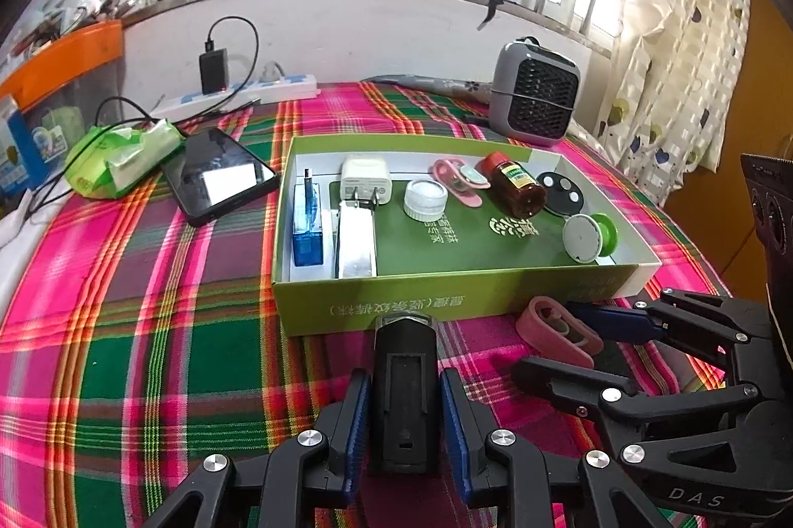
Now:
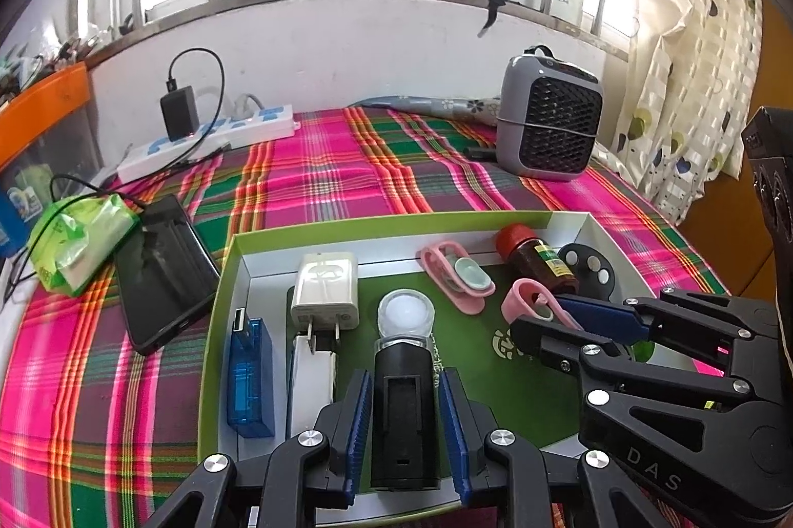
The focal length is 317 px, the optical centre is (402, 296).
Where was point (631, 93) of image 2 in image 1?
[612, 86]
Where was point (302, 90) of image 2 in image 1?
[321, 64]
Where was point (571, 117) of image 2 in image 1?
[552, 91]
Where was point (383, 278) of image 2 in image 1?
[405, 181]
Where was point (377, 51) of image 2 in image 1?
[389, 35]
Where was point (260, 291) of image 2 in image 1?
hidden
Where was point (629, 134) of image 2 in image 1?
[609, 121]
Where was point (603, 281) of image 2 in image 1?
[574, 200]
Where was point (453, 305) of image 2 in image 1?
[460, 201]
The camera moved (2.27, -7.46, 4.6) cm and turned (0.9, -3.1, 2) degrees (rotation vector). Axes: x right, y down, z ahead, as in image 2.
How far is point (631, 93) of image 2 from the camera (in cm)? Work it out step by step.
Same point in image 1: (612, 86)
Lens distortion: too large to triangulate
Depth by eye ≈ 38.2 cm
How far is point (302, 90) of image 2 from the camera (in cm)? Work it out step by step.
Same point in image 1: (321, 64)
Lens distortion: too large to triangulate
Depth by eye ≈ 39.8 cm
